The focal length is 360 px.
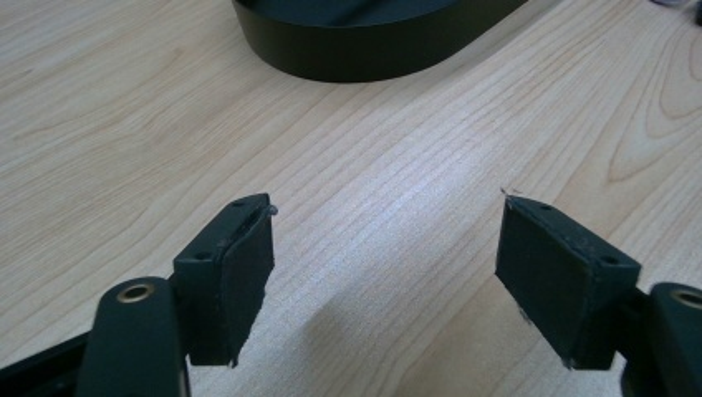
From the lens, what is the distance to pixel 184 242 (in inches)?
5.62

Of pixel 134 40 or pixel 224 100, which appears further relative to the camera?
pixel 134 40

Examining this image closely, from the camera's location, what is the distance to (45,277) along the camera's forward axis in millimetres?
141

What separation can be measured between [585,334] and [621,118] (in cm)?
12.6

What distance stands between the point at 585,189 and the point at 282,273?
0.119 m

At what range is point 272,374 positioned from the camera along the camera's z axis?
0.113 m

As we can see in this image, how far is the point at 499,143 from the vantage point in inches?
6.01

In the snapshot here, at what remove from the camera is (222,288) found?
0.224ft

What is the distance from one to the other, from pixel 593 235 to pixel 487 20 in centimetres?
15.3

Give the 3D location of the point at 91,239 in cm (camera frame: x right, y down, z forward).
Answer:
(-10.8, 1.7, 14.8)

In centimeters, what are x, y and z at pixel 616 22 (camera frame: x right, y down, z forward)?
(13.9, -9.3, 18.7)

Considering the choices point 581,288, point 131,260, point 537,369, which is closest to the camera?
point 581,288

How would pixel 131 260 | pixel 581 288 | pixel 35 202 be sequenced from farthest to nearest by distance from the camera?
pixel 35 202 → pixel 131 260 → pixel 581 288

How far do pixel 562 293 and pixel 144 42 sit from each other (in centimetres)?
25.9

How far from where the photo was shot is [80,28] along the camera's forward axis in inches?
9.54

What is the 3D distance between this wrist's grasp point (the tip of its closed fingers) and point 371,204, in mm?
30

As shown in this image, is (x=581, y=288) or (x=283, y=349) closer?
(x=581, y=288)

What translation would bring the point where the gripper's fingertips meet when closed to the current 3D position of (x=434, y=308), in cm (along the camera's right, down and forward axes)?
(1.8, 2.9, 0.5)

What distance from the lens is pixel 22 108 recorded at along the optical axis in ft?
0.660

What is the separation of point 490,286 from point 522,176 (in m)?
0.049

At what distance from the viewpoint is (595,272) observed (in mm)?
65

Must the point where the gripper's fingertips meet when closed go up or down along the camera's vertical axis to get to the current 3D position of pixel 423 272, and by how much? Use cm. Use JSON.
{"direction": "down", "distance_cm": 1.8}

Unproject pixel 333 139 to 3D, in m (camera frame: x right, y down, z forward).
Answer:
(-0.008, -0.027, 0.164)

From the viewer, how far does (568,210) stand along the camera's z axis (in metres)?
0.133

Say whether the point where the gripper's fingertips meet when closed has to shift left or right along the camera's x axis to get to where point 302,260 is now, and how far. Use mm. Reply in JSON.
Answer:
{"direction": "left", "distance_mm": 28}

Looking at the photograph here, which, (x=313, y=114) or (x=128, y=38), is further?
(x=128, y=38)

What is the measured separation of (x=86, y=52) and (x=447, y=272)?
254mm
